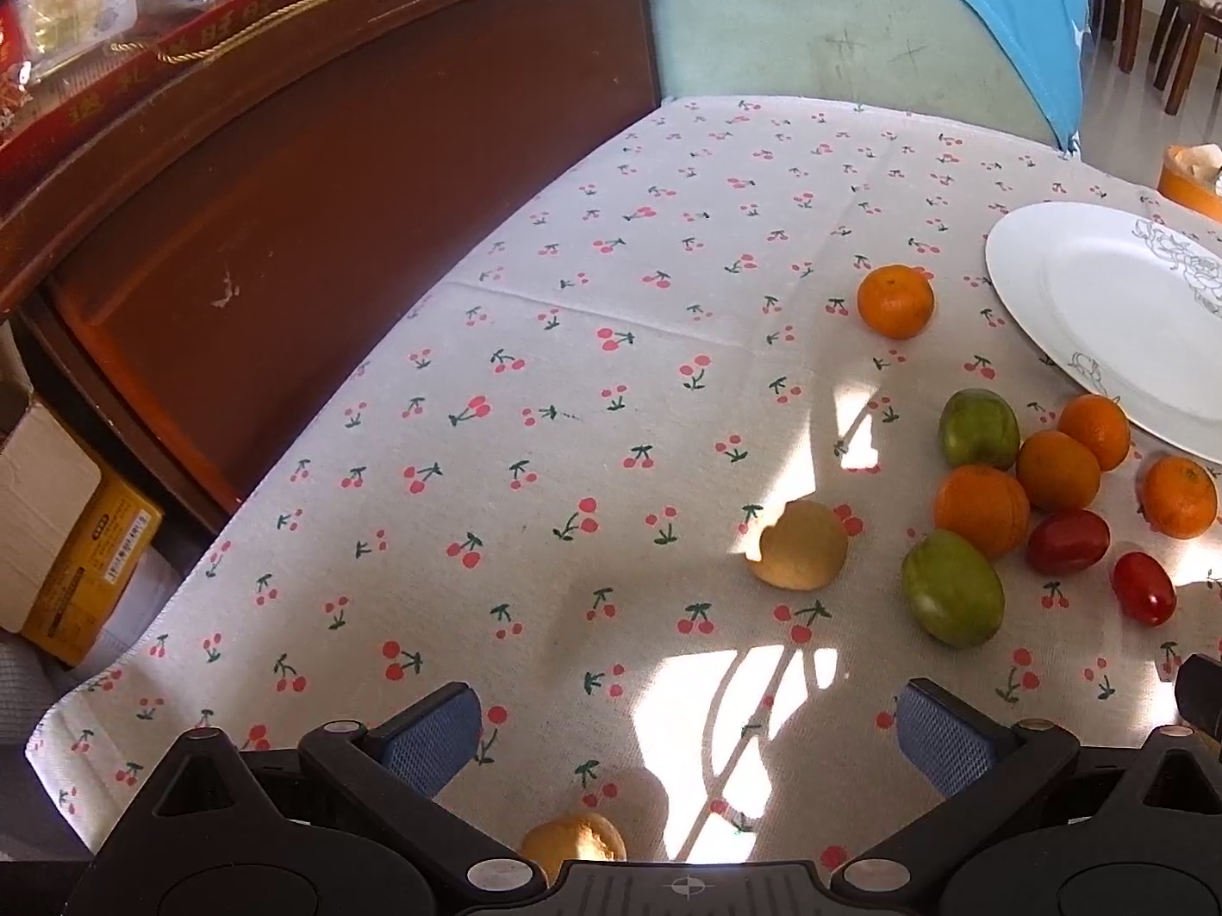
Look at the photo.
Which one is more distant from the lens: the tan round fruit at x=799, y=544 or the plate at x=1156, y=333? The plate.
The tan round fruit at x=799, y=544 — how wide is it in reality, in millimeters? 26 mm.
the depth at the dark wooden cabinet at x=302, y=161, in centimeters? 21.2 cm.
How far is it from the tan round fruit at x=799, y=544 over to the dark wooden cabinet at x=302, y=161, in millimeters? 265 mm.
